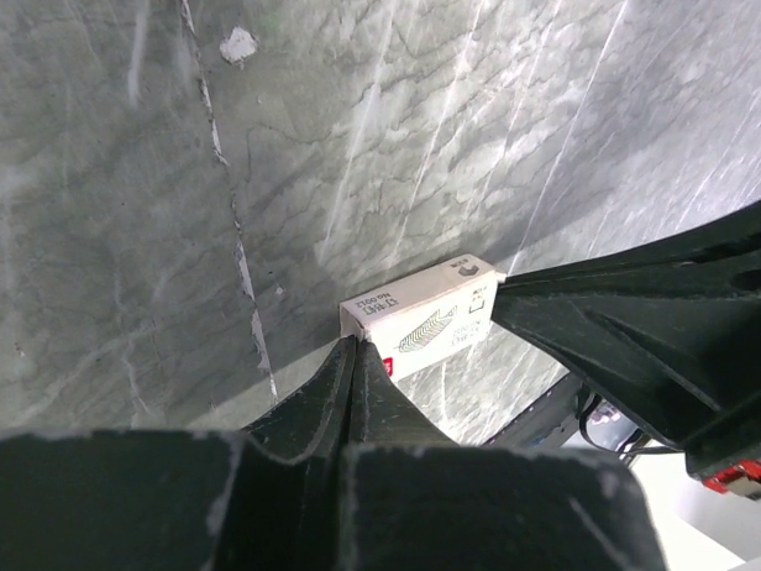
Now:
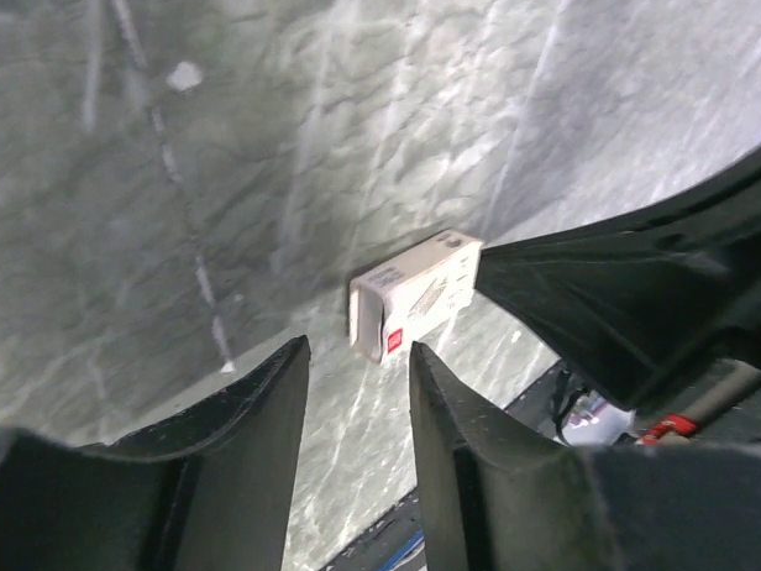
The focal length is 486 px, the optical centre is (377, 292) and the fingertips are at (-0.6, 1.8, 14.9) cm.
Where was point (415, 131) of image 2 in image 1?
[474, 114]
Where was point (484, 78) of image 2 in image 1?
[549, 58]
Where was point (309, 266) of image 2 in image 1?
[354, 258]
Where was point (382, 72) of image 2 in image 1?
[446, 47]
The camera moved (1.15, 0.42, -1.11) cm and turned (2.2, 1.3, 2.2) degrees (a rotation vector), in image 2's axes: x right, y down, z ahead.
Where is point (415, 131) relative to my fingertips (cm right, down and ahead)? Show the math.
Match in image 1: (474, 114)
Lens distortion: small
Corrected for the turn = (474, 114) rotated by (-2.2, -1.3, -2.2) degrees = (455, 132)
Parallax in x = 455 - 415 = 40 px
Pixels from centre = 455 - 377 = 78 px
Depth = (focal length * move right - pixels from centre * move ahead) / parallax = (486 * 1.15 - 78 * (-1.11)) / 40 = (558.9 - (-86.58)) / 40 = 645.48 / 40 = 16.1 cm
Right of the camera = (x - centre x) * depth / focal length = (415 - 377) * 16.1 / 486 = 1.3 cm
Down from the camera = (y - centre y) * depth / focal length = (131 - 292) * 16.1 / 486 = -5.3 cm
Offset = (right, down, depth) - fingertips = (1.3, -5.3, 16.1) - (-0.6, 1.8, 14.9) = (1.9, -7.1, 1.2) cm
Between the fingers? no
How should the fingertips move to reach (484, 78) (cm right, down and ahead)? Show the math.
Match in image 1: (549, 58)
Lens distortion: small
Corrected for the turn = (549, 58) rotated by (-2.2, -1.3, -2.2) degrees = (525, 76)
Parallax in x = 525 - 484 = 41 px
Pixels from centre = 525 - 377 = 148 px
Depth = (focal length * move right - pixels from centre * move ahead) / parallax = (486 * 1.15 - 148 * (-1.11)) / 41 = (558.9 - (-164.28)) / 41 = 723.18 / 41 = 17.6 cm
Right of the camera = (x - centre x) * depth / focal length = (484 - 377) * 17.6 / 486 = 3.9 cm
Down from the camera = (y - centre y) * depth / focal length = (78 - 292) * 17.6 / 486 = -7.7 cm
Offset = (right, down, depth) - fingertips = (3.9, -7.7, 17.6) - (-0.6, 1.8, 14.9) = (4.5, -9.5, 2.7) cm
Between the fingers? no
